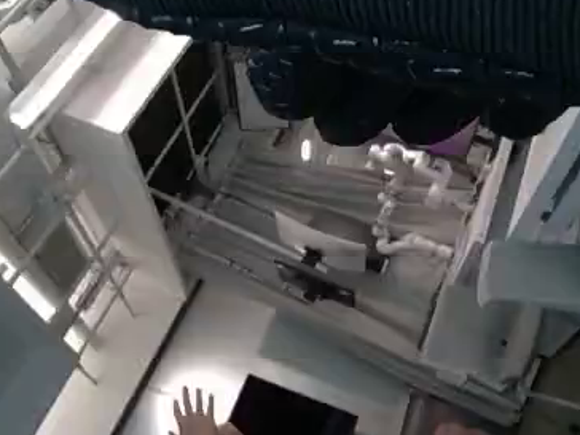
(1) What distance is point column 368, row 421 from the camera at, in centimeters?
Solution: 451.2 centimeters
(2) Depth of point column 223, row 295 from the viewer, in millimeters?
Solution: 4981 millimeters
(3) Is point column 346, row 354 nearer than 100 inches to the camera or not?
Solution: No
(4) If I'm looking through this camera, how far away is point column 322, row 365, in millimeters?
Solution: 4708 millimeters
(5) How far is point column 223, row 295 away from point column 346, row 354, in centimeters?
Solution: 103.7 centimeters
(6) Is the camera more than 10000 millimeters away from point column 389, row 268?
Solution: No
